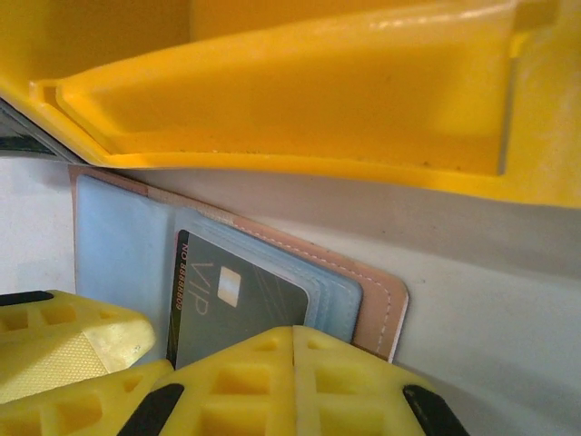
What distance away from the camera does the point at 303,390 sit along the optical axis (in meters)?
0.062

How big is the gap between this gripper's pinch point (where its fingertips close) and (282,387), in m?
0.031

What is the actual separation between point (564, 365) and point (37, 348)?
0.458 feet

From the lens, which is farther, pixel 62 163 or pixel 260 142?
pixel 62 163

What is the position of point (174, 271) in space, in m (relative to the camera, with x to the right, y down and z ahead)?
(-0.040, 0.019, 0.126)

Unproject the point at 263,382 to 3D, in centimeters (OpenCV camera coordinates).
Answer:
(-0.5, 3.3, 7.2)

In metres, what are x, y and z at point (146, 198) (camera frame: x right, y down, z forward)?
(-0.053, -0.007, 0.132)

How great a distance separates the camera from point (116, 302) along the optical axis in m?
0.153

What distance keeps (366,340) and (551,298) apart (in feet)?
0.141

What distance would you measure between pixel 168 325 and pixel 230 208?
5.3 centimetres

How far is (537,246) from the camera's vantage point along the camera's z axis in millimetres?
70

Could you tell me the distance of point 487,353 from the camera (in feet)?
0.256

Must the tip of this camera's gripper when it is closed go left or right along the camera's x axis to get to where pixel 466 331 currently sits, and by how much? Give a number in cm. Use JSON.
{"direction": "right", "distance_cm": 3.9}

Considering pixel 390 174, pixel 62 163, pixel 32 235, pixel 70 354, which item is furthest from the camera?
pixel 32 235

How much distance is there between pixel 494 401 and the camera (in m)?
0.078

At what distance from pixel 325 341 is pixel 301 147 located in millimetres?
45

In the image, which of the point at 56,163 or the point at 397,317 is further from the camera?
the point at 56,163

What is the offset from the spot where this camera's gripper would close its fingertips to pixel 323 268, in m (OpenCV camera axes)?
(0.008, -0.020, 0.004)

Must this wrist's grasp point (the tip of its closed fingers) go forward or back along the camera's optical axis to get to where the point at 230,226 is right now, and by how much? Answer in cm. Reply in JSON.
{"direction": "forward", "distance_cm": 1.9}

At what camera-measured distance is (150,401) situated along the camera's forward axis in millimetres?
59

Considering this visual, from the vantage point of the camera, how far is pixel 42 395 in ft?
0.301

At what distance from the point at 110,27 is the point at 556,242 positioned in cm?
11.6

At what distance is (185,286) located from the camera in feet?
0.401

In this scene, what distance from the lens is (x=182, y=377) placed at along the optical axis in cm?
6.6

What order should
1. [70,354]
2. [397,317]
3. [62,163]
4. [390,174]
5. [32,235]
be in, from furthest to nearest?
[32,235] → [62,163] → [70,354] → [397,317] → [390,174]

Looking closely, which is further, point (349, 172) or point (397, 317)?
point (397, 317)
